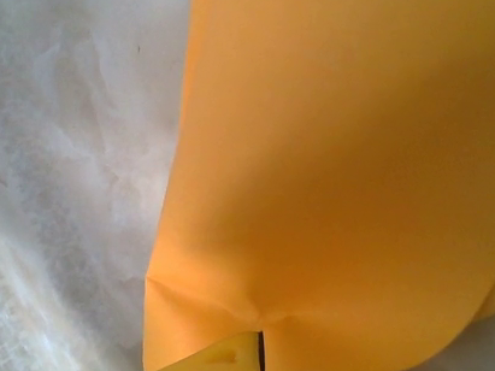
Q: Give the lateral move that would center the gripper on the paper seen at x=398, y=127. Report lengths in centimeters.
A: right 1.6 centimeters
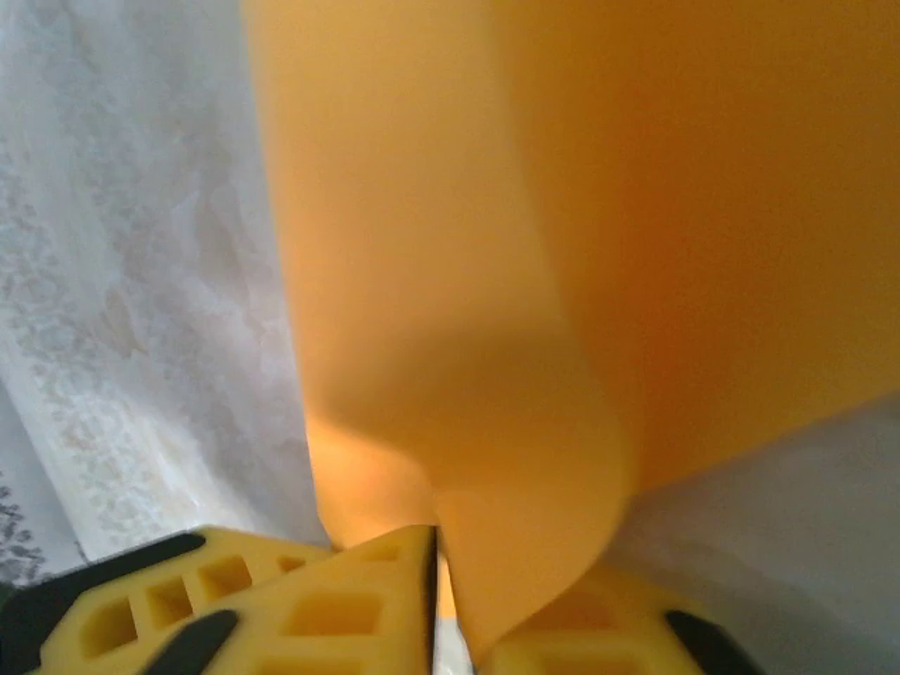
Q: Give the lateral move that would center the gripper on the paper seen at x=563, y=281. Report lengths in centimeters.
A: right 1.3 centimeters
